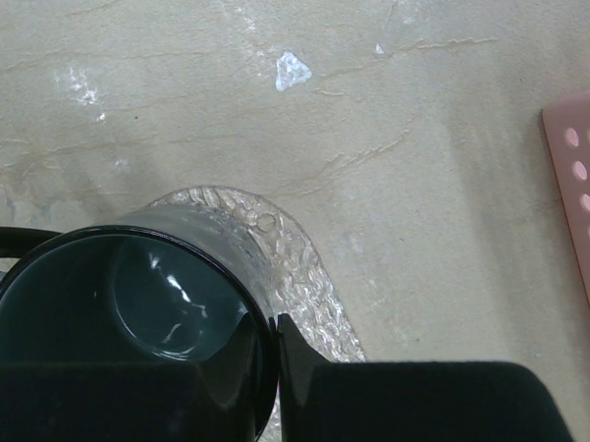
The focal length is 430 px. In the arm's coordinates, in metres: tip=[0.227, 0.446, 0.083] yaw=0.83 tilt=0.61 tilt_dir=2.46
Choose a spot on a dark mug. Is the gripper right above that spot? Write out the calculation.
Dark mug: at (133, 290)
Spot straight below the gripper: (273, 265)
Offset right in the image ≈ -0.065 m
Offset up in the image ≈ -0.006 m
Image right, in the arm's axes = (cos(yaw), sin(yaw)) = (cos(0.83), sin(0.83)) = (0.675, 0.738)
Image up, in the arm's axes = (-sin(yaw), cos(yaw)) = (-0.738, 0.675)
Move = offset right * image right + offset up * image up = -0.065 * (0.675, 0.738) + (-0.006) * (-0.738, 0.675) = (-0.039, -0.052) m
New position = tip + move = (0.227, 0.446) + (-0.039, -0.052) = (0.188, 0.394) m
Distance to move = sqrt((-0.039)^2 + (-0.052)^2) = 0.065 m
Lined up (within 0.02 m)? 0.065 >= 0.02, so no
